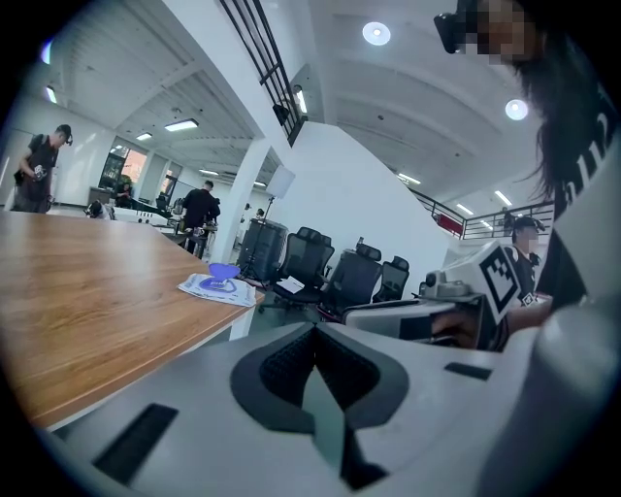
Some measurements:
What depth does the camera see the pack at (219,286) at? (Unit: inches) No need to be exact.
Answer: 16 inches
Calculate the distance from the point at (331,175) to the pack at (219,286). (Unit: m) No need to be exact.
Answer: 3.00 metres
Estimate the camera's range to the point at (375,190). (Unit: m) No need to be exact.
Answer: 2.73 metres
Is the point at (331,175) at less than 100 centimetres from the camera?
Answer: No
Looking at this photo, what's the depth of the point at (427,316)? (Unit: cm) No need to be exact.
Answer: 10 centimetres
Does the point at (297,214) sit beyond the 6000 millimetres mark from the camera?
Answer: No
